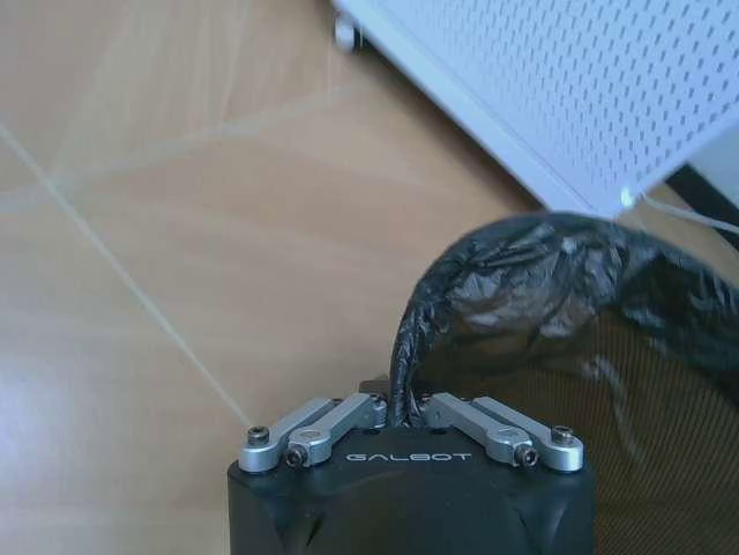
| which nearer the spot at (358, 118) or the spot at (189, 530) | the spot at (189, 530) |
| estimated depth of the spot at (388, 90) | 74.7 centimetres |
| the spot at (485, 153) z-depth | 77.0 centimetres |
